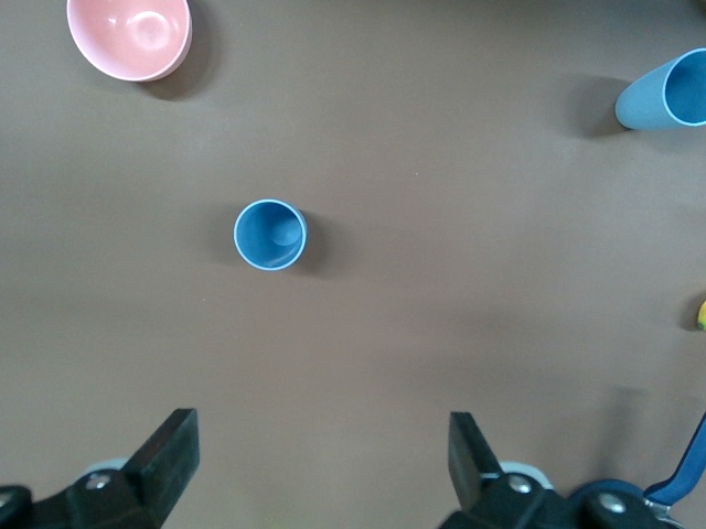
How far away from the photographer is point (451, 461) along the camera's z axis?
0.14 m

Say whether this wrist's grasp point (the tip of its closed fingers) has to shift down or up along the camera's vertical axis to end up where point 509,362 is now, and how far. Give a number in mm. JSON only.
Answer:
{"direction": "down", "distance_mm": 79}

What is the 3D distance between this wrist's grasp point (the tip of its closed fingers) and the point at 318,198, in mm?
432

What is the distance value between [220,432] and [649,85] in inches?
28.18

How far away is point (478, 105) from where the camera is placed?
54.8 centimetres

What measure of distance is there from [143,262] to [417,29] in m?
0.47

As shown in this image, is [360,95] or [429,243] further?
[429,243]

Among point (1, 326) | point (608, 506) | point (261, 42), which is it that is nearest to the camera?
point (608, 506)

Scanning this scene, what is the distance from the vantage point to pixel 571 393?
2.048ft

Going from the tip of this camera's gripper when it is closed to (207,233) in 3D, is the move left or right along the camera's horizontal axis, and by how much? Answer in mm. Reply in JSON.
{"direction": "left", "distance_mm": 188}

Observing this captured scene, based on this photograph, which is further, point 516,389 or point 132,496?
point 516,389

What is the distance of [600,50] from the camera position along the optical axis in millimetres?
538

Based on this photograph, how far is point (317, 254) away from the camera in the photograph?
58.2 cm

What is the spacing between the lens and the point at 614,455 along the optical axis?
64.4 cm

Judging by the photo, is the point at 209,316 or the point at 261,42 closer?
the point at 261,42

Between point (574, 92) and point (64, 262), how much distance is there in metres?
0.72

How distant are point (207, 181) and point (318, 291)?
20.7 cm

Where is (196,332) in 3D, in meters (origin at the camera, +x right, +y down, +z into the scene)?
(-0.224, 0.093, 0.600)

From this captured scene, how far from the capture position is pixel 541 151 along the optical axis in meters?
0.56

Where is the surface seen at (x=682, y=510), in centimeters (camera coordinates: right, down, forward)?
(50.7, 38.1, 66.0)

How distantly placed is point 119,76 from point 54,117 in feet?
0.42

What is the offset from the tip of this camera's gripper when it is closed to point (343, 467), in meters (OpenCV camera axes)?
(-0.008, 0.246, 0.479)

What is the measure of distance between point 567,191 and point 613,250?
10.9 cm

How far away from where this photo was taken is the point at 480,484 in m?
0.11

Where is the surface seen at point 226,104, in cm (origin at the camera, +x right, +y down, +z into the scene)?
(-16.5, -20.8, 54.4)

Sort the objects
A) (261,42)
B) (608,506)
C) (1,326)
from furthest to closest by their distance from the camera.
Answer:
(1,326) → (261,42) → (608,506)

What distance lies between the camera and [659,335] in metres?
0.61
